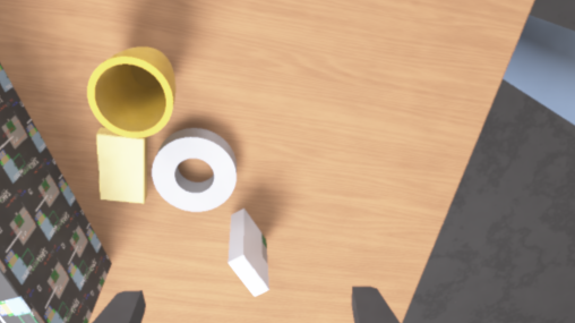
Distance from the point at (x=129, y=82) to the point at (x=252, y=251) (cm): 16.0
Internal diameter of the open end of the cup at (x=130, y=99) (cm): 4.4
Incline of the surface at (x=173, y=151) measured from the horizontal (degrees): 0
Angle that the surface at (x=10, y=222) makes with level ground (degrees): 90
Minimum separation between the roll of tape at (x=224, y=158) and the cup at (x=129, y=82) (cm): 3.0
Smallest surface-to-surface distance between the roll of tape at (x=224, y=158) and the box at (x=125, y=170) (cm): 0.7
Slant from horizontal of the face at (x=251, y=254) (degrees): 90
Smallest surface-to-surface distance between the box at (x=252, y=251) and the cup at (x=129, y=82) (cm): 11.3
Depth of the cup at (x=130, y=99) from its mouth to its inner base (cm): 6.5
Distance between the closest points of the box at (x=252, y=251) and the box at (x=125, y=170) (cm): 7.4
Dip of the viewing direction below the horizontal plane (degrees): 64
